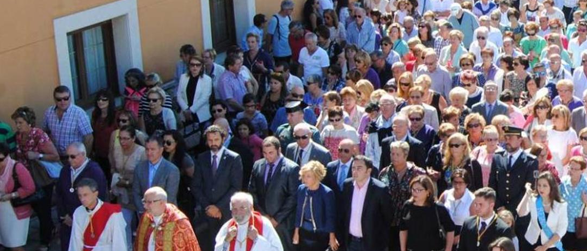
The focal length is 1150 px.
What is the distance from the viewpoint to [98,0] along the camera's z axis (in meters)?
14.6

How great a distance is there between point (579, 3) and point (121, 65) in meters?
9.15

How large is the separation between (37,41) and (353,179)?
4689 millimetres

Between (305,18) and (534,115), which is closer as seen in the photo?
(534,115)

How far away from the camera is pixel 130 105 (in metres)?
14.0

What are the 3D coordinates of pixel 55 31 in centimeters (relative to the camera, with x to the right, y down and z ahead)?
(-286, -114, 1381)

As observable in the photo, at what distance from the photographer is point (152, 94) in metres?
13.6

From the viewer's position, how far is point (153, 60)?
1579cm

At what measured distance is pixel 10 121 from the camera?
13.1 meters

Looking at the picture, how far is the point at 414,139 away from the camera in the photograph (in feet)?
39.1

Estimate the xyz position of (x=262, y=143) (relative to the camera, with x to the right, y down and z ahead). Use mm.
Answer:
(-338, 191, 12407)

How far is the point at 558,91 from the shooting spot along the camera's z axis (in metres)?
14.0

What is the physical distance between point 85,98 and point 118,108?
1155 millimetres

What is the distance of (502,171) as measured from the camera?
11.4 m

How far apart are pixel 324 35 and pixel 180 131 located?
12.1 ft

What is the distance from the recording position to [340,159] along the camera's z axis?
11429mm

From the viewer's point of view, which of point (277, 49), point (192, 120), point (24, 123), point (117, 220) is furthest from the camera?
point (277, 49)

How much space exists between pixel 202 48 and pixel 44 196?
510 cm

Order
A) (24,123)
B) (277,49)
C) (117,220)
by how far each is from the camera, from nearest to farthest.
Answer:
(117,220)
(24,123)
(277,49)

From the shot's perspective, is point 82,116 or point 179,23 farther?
point 179,23

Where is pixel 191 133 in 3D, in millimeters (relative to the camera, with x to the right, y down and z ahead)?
(-1346, 104, 15143)

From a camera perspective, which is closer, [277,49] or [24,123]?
[24,123]

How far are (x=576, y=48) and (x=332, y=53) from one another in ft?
12.2
